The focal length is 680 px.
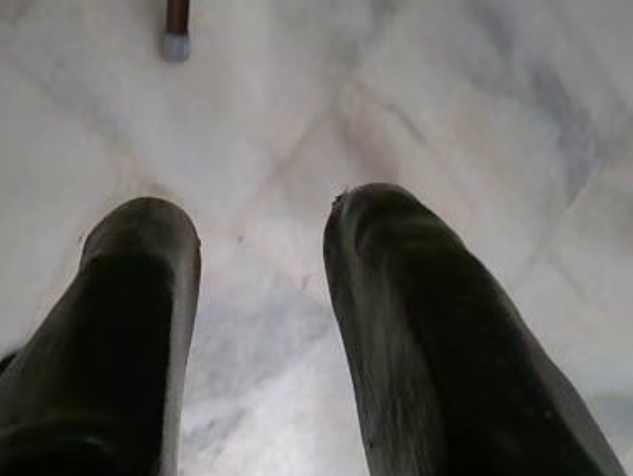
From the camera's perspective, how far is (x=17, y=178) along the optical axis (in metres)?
0.59

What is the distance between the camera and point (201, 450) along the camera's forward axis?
0.63 meters

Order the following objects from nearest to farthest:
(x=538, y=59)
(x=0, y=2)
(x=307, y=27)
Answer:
(x=0, y=2), (x=307, y=27), (x=538, y=59)

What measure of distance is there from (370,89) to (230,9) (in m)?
0.16

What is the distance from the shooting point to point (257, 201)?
0.66 meters

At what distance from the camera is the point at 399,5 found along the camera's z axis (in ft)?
2.36

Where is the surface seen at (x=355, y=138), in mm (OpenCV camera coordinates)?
(37, -100, 696)

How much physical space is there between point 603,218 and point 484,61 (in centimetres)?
22.7

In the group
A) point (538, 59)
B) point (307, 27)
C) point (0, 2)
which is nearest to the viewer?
point (0, 2)

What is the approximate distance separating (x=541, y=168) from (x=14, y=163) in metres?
0.55

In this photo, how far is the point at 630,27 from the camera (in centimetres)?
83.0

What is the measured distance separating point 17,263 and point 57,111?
0.14 m

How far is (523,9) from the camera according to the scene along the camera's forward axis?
0.77 meters

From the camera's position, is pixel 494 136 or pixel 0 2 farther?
pixel 494 136

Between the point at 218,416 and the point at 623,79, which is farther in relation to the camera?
the point at 623,79

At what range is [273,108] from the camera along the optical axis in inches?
26.33

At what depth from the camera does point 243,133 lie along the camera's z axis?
658 mm

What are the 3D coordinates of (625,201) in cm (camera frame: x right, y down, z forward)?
(34.8, -3.9, 81.3)

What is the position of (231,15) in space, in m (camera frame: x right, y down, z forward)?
(-0.084, -0.215, 0.660)

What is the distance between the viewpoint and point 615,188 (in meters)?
0.81

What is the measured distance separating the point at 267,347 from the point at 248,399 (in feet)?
0.18

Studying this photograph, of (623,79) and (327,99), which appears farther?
(623,79)

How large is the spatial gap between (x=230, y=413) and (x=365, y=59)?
380mm
